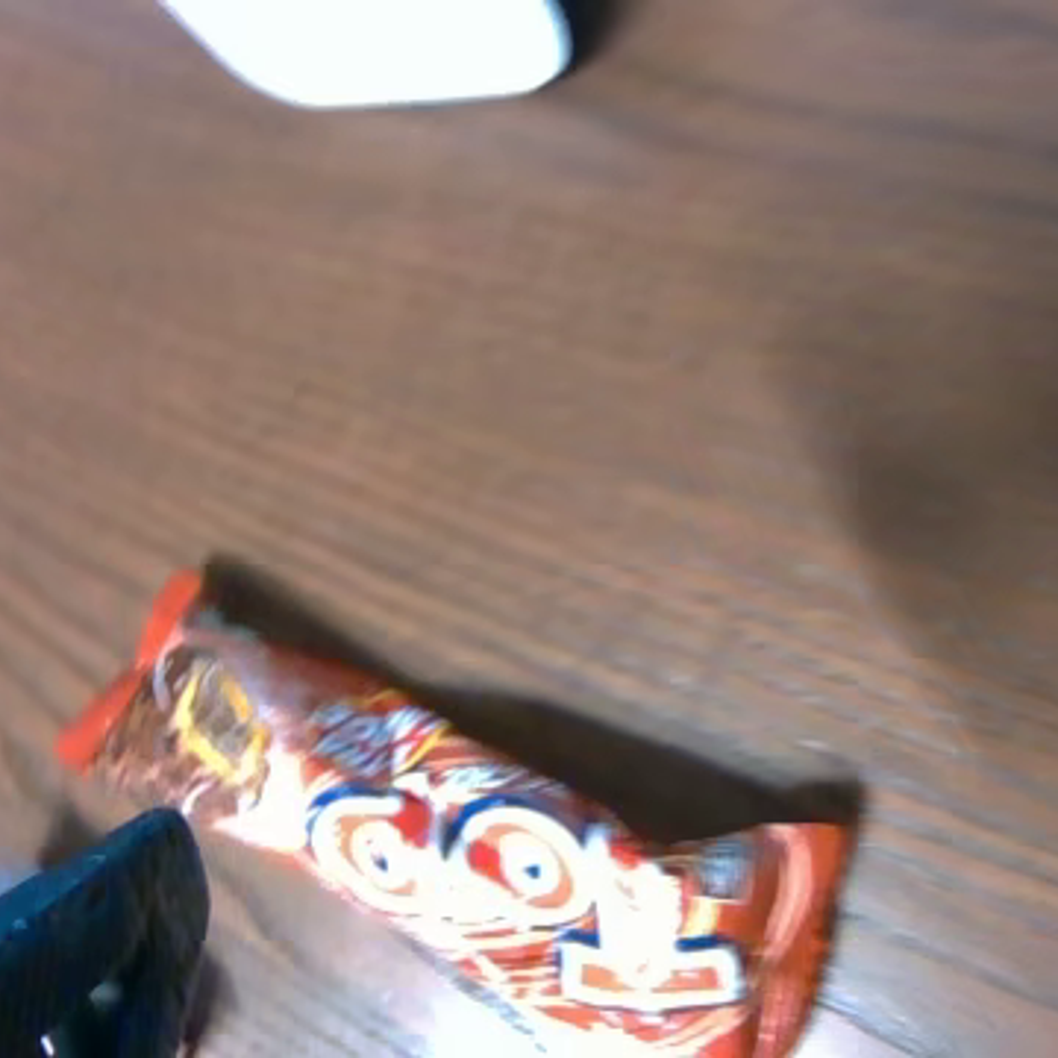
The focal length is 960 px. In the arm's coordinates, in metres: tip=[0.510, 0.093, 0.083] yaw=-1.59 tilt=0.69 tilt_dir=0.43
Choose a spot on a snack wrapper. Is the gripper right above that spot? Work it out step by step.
Snack wrapper: pixel (642, 941)
Where the gripper would land: (825, 795)
Error right in the image: about -0.028 m
Error up in the image: about -0.024 m
Image right, in the arm's axes = (cos(yaw), sin(yaw)) = (cos(-1.59), sin(-1.59)) = (-0.019, -1.000)
Image up, in the arm's axes = (-sin(yaw), cos(yaw)) = (1.000, -0.019)
Move = error right * image right + error up * image up = -0.028 * (-0.019, -1.000) + (-0.024) * (1.000, -0.019) = (-0.023, 0.028) m
New position = tip + move = (0.510, 0.093) + (-0.023, 0.028) = (0.487, 0.121) m
Length of the move = sqrt((-0.023)^2 + 0.028^2) = 0.036 m
Lined up (within 0.02 m)? 0.036 >= 0.02, so no
